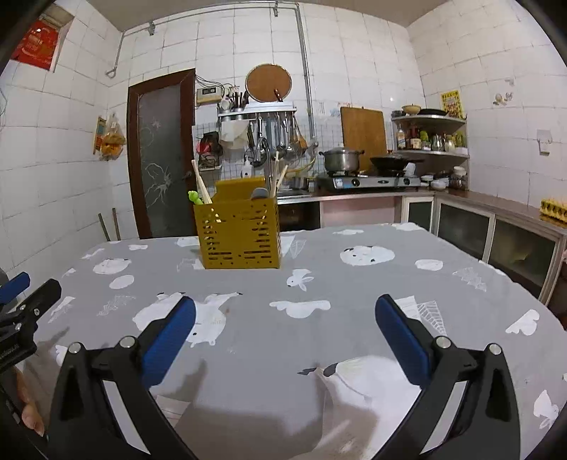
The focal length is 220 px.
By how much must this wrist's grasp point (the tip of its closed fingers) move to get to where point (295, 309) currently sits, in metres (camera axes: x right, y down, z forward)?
(0.014, 0.065, 0.143)

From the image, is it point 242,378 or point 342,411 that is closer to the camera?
point 342,411

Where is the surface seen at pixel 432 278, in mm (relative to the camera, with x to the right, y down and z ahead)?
(243, 76, 292)

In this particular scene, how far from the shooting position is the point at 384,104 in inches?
64.15

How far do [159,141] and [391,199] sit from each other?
5.964ft

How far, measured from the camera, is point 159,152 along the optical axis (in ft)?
4.900

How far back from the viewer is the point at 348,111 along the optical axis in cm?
159.0

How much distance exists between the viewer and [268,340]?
0.220 metres

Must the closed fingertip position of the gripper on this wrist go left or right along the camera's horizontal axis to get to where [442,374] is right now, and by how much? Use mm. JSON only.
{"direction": "right", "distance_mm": 48}

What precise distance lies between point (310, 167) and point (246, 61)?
1080 mm

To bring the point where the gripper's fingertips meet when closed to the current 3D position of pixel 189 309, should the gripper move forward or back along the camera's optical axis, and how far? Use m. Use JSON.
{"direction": "back", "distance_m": 0.034}

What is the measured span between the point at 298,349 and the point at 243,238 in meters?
0.233

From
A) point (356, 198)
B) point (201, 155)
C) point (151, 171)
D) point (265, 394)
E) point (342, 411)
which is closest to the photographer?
point (342, 411)

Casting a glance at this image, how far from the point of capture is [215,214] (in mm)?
378

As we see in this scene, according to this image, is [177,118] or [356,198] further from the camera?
[177,118]

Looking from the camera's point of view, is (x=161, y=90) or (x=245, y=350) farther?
(x=161, y=90)

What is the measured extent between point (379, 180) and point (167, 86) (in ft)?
5.979

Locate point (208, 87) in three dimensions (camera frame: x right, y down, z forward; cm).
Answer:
(-59.4, -113.7, 136.3)

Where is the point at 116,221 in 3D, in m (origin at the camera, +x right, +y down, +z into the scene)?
(-1.506, -0.098, 1.527)

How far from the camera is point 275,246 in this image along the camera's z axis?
0.392m

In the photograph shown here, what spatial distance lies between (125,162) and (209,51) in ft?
3.905

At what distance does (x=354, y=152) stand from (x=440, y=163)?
1105 mm

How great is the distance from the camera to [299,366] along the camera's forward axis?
0.594 ft

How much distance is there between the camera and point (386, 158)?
4.483 feet

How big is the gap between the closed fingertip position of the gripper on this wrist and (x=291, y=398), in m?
0.105

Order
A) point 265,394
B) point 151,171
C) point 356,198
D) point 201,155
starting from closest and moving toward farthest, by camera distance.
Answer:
point 265,394
point 356,198
point 201,155
point 151,171

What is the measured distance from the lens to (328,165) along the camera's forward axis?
1.405 meters
